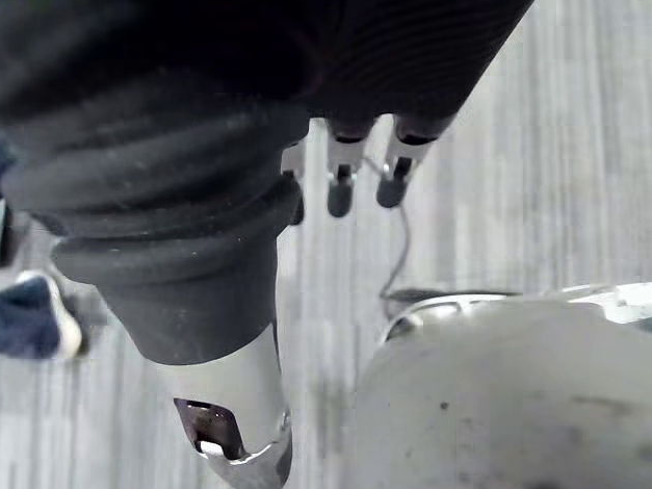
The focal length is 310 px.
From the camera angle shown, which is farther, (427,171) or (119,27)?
(427,171)

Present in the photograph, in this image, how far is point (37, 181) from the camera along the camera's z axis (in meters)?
0.050

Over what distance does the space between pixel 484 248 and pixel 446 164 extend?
183 mm

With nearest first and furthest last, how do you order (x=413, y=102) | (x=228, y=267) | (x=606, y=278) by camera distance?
(x=228, y=267), (x=413, y=102), (x=606, y=278)

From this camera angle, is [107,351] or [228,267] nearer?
[228,267]

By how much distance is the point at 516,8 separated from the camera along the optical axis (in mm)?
68

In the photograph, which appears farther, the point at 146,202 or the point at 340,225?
the point at 340,225

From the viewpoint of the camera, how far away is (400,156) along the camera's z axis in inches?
6.30

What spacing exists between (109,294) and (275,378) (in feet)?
0.156

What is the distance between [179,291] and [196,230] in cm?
1.3

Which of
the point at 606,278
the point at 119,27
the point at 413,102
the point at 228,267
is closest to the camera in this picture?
the point at 119,27

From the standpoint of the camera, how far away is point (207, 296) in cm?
6.3

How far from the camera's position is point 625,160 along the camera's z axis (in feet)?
1.950

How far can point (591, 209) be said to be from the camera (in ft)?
1.947

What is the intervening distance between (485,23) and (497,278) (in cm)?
62.3

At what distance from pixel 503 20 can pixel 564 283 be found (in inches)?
25.94

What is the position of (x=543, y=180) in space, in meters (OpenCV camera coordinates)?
(0.411, -0.121, 0.618)

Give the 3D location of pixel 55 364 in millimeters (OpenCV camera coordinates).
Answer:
(-694, 309, 778)

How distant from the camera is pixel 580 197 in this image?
0.600 m

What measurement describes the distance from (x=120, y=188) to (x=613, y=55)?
895 millimetres

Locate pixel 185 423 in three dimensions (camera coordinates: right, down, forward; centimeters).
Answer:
(-3.6, 4.6, 7.9)

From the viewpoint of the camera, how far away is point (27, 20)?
0.115 ft

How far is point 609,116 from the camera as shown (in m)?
0.612
